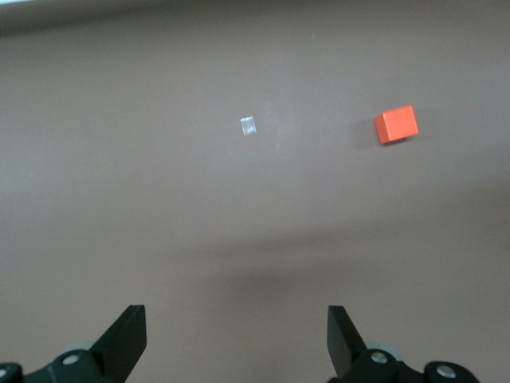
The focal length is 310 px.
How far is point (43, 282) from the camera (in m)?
0.622
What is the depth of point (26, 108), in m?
0.597
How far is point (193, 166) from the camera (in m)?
0.585
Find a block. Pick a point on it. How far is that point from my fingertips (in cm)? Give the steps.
Where the fingertips would meet: pixel (238, 312), depth ≈ 16.4 cm
Block: pixel (395, 124), depth ≈ 51.6 cm
Forward = object depth - fingertip depth = 51.6 - 16.4 = 35.2 cm
Right of the fingertips ≈ 24.2 cm
Down from the fingertips ≈ -18.1 cm
Distance = √(forward² + right² + down²) = √(35.2² + 24.2² + (-18.1)²) = 46.4 cm
